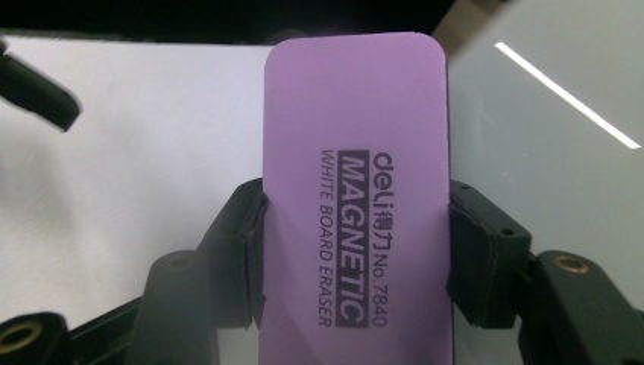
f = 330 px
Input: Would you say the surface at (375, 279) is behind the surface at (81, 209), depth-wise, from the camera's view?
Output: no
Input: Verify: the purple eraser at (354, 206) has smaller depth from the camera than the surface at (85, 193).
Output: yes
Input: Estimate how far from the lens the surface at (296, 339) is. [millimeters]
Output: 88 millimeters
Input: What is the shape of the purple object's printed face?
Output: Rectangular with rounded corners.
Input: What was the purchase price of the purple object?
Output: Cannot be determined from the photo.
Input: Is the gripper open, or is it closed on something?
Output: The gripper is closed on the purple object between its fingers.
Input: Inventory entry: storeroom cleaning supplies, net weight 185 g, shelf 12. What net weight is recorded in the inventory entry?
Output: The recorded net weight is 185 g.
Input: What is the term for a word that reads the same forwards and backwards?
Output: Such a word is called a palindrome.
